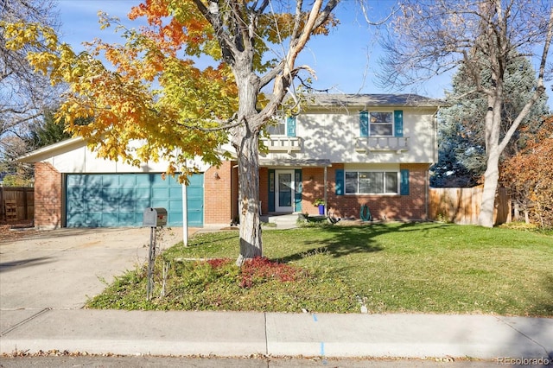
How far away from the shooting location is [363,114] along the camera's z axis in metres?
18.9

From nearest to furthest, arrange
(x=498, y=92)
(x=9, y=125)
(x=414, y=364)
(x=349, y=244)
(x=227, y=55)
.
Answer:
(x=414, y=364), (x=227, y=55), (x=349, y=244), (x=498, y=92), (x=9, y=125)

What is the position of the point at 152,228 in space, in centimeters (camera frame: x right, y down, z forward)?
(-191, 69, 594)

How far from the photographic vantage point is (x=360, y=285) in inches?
270

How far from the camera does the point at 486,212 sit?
16.8 m

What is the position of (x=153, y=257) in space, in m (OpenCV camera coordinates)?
(-2.00, 1.20, 6.26)

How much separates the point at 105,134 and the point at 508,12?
50.6ft

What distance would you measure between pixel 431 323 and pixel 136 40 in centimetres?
831

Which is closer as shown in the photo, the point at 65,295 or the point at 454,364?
the point at 454,364

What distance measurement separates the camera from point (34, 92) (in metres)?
15.1

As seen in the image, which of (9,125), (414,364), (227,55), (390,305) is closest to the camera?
(414,364)

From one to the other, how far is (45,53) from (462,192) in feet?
59.6

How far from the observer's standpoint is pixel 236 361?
428 cm

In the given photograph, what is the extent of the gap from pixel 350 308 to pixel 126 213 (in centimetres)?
1353

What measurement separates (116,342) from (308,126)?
15.4 metres

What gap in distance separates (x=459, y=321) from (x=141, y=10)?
44.9 feet

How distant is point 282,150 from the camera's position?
1831cm

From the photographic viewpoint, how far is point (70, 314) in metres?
5.53

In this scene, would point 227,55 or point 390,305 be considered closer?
point 390,305

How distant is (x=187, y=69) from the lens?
9.53 metres

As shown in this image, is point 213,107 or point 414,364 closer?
point 414,364

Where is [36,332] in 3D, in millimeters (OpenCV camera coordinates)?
(-3014, 1862, 4844)

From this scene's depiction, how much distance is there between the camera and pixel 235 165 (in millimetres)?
17141
